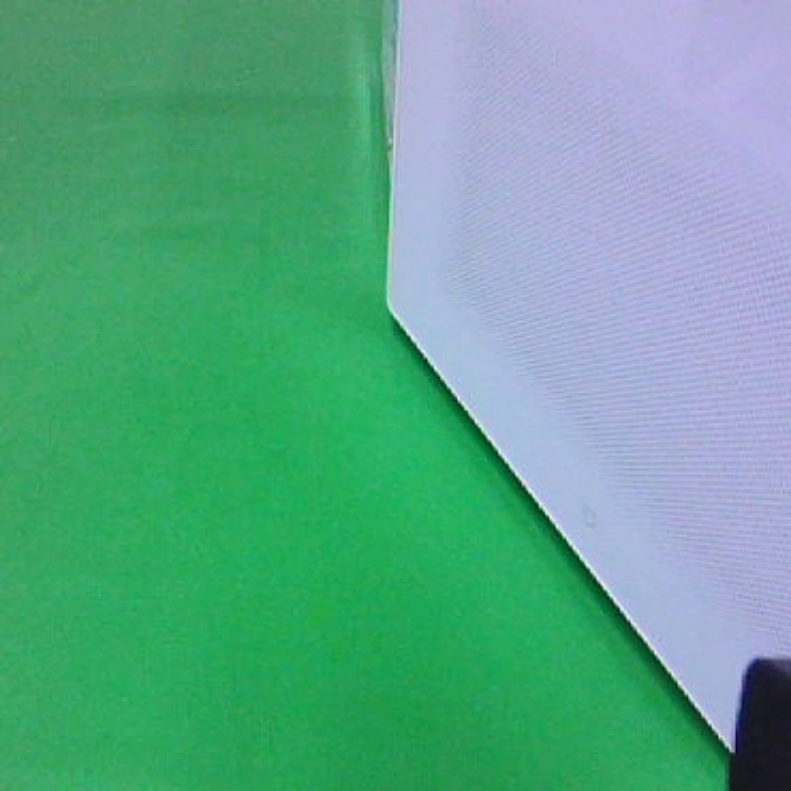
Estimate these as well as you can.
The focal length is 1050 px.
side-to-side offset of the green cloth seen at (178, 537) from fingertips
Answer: My estimate is 58mm left.
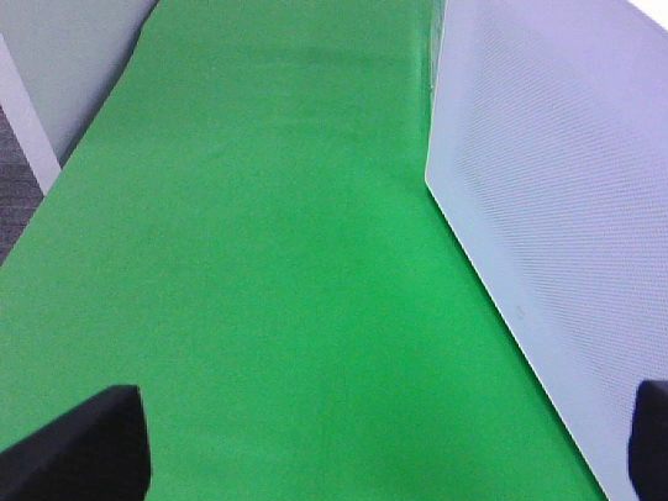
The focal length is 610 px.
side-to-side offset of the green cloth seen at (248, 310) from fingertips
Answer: My estimate is 104mm left.
